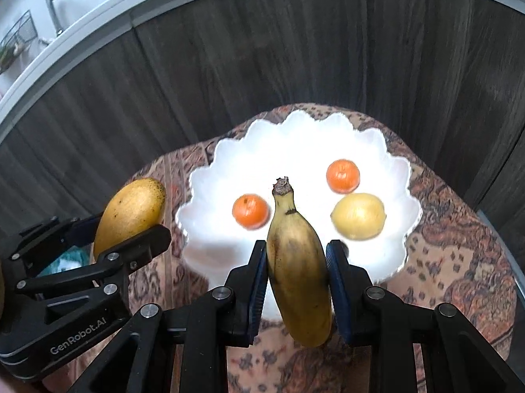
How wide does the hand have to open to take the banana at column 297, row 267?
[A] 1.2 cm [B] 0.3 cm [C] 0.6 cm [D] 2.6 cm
D
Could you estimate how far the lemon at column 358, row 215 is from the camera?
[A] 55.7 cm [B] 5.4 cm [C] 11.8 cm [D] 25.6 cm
D
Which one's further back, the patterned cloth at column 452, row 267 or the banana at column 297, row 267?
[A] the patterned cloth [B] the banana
A
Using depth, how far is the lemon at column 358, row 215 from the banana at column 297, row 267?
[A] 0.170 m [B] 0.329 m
A
